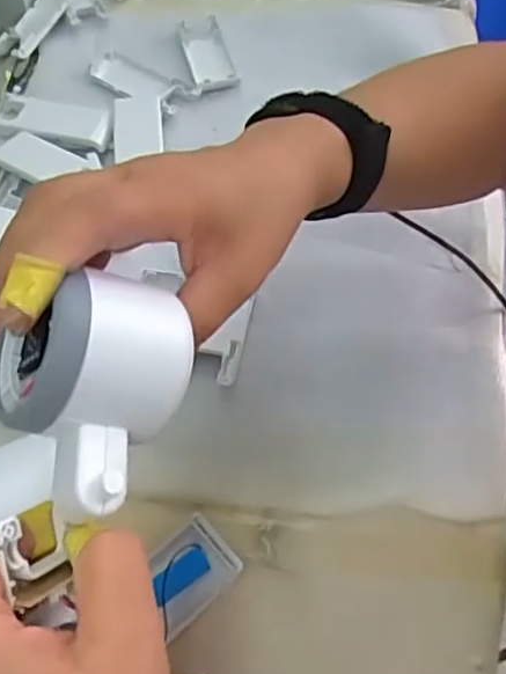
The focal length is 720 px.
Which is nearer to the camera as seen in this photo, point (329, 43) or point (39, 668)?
point (39, 668)

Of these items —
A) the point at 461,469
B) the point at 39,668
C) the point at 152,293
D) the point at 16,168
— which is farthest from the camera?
the point at 16,168

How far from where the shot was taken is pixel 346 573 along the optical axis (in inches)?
15.78

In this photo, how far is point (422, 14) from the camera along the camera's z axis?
0.634m

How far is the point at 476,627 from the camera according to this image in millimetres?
385

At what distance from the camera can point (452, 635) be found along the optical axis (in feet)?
1.259

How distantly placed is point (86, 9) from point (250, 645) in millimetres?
545

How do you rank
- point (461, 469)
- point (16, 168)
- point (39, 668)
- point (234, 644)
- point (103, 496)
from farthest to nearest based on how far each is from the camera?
point (16, 168), point (461, 469), point (234, 644), point (103, 496), point (39, 668)

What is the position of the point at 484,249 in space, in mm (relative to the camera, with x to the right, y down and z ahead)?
(160, -62, 507)

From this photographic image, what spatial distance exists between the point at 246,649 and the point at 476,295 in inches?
10.19

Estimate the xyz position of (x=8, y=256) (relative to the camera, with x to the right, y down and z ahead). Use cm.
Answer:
(-8.1, -2.7, 23.1)

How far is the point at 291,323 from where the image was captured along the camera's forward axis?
0.467 m

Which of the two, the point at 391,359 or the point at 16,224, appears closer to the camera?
the point at 16,224

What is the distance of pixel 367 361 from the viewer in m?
0.461

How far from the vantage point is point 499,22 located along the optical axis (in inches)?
31.20

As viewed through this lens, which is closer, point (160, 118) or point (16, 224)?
point (16, 224)

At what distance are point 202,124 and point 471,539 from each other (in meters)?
0.369

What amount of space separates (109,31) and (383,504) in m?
0.468

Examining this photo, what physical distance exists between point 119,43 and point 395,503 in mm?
450

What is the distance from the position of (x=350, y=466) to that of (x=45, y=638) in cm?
24.7

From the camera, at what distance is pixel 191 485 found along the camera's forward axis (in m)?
0.420

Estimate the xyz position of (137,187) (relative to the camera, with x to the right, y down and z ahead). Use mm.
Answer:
(-41, -53, 247)

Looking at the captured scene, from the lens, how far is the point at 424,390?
1.485 feet
